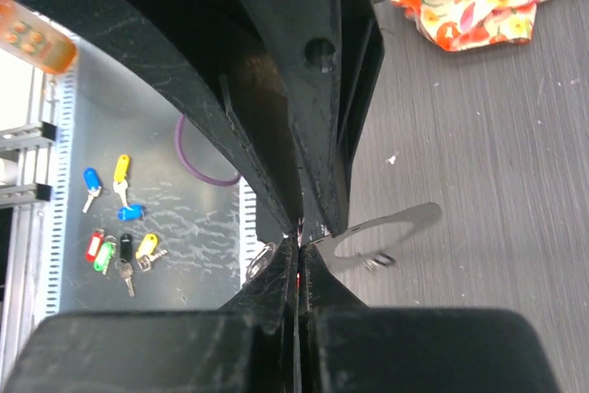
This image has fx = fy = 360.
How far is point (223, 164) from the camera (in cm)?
56.2
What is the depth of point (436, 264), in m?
0.459
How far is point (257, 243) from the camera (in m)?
0.526
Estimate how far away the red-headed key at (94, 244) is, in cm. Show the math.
Physical size: about 5.6 cm
Opposite edges: (87, 260), (101, 229)
Apparent size = sqrt((101 - 87)^2 + (260 - 229)^2) = 34 px
Distance from the camera = focal length * physical size / apparent size = 360 * 5.6 / 34 = 59.3 cm
